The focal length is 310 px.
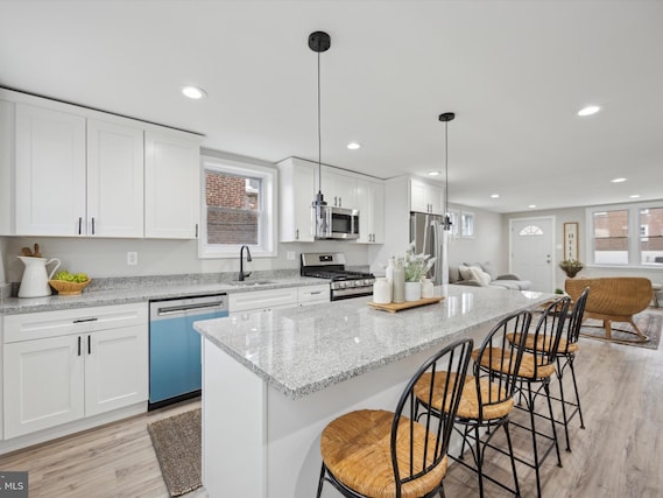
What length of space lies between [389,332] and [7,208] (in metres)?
2.62

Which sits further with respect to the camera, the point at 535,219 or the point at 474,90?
the point at 535,219

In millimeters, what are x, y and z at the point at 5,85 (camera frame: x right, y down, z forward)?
(-2178, -1088, 1990)

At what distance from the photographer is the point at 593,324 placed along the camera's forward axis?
204 inches

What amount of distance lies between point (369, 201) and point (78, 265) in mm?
3455

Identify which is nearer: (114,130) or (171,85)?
(171,85)

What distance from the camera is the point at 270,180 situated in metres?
3.80

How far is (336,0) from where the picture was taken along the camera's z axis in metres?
1.39

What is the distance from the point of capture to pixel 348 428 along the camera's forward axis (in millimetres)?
1125

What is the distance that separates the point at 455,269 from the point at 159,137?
5542 mm

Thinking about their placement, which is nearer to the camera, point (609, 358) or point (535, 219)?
point (609, 358)

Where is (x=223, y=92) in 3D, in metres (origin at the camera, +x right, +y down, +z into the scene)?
(-0.76, -1.10, 2.15)

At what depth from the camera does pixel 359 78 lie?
6.63ft

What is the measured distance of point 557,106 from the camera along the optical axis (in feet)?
8.04

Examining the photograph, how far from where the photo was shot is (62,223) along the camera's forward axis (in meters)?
2.23

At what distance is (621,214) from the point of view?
7379 millimetres

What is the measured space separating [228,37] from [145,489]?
2.44 metres

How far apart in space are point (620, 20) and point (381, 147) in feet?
6.59

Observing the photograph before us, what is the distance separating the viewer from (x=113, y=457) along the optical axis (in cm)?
186

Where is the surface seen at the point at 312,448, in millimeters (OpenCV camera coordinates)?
(-74, 767, 1192)

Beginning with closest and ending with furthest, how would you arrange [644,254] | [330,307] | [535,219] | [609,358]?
[330,307] < [609,358] < [644,254] < [535,219]

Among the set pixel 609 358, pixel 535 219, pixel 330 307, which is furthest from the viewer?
pixel 535 219

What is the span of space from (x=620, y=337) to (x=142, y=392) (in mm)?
5904
